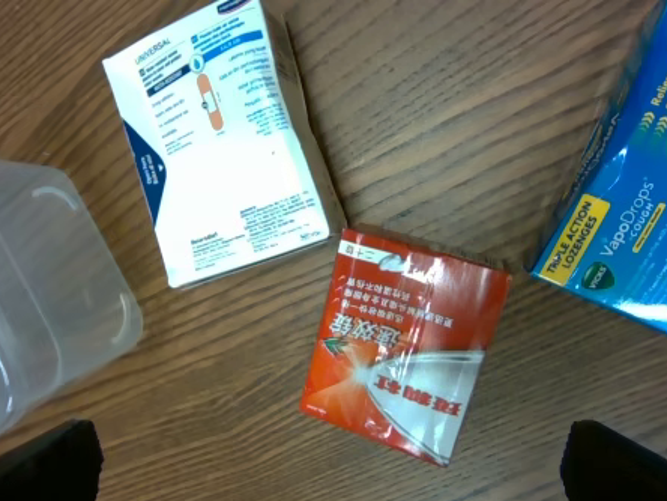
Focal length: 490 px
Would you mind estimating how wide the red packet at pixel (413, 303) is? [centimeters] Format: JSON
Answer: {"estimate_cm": 7}
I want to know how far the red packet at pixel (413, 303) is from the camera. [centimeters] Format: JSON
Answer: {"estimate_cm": 20}
